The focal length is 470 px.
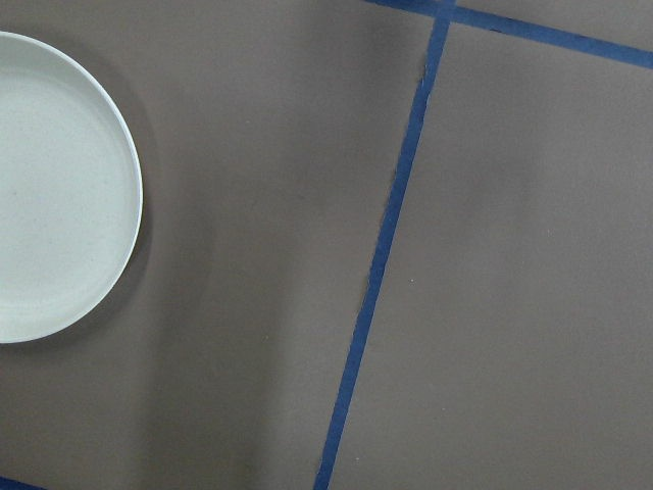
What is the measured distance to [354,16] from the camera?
12.08 inches

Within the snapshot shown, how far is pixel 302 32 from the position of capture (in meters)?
0.309

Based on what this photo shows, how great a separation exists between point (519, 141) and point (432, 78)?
0.071 metres

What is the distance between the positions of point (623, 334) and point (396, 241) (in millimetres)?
167

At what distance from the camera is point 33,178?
1.070 ft

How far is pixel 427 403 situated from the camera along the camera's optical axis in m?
0.331

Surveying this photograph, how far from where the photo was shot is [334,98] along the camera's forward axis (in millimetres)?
313

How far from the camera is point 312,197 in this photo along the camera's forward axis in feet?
1.051

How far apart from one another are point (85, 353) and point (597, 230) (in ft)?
1.204

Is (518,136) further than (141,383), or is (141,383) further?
(141,383)

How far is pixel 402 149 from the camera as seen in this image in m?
0.314

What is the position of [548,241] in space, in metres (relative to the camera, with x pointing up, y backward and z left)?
(0.001, -0.316, -0.148)

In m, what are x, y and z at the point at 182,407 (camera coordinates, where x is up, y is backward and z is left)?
(-0.119, -0.340, 0.105)

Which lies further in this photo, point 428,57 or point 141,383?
point 141,383

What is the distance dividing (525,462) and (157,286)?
0.288m

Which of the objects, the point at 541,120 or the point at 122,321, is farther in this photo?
the point at 122,321

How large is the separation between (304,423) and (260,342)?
66mm

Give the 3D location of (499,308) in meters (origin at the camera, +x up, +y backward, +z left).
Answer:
(-0.045, -0.322, -0.117)

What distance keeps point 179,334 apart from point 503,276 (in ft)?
0.752

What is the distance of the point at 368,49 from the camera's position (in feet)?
1.012

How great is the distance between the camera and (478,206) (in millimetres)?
316
